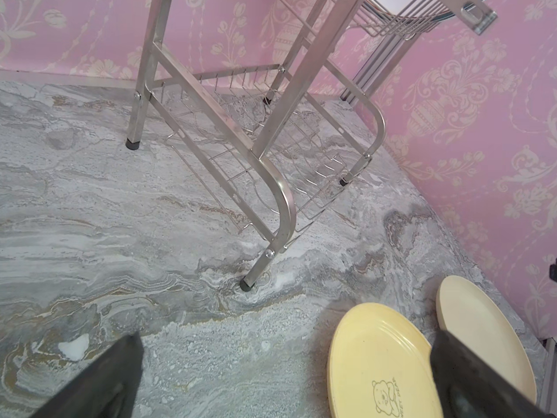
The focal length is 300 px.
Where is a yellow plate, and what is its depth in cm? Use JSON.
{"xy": [471, 316], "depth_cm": 55.2}
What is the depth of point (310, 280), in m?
0.416
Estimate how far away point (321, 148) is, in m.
0.642
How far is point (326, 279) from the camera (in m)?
0.432
